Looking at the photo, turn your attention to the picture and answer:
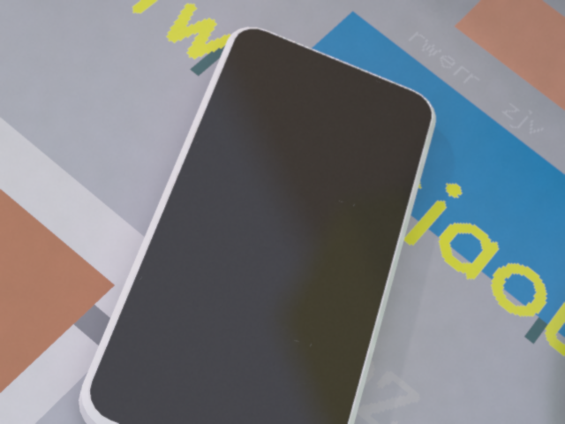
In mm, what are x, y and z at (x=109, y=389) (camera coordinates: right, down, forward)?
(-45, 47, 339)

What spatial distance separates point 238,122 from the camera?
39.7 centimetres

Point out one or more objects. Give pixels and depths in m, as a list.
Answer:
- phone [267,247]: 0.375 m

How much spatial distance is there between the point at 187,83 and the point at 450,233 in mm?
96

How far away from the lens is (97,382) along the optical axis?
339mm

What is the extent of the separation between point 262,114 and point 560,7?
13.9cm

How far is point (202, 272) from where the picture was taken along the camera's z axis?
1.198 feet

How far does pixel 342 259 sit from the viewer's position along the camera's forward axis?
0.380m

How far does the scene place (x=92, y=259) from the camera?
1.205 ft

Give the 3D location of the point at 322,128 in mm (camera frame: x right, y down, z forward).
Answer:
(13, -26, 404)

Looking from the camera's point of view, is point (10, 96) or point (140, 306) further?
point (10, 96)

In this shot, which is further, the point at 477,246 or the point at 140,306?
the point at 477,246

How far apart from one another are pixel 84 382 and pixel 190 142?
0.085m

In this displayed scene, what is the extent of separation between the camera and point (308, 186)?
39.1 centimetres

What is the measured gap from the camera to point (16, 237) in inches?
14.35

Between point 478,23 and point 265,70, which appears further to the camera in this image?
point 478,23

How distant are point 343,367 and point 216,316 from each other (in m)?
0.038

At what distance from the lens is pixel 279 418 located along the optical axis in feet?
1.140
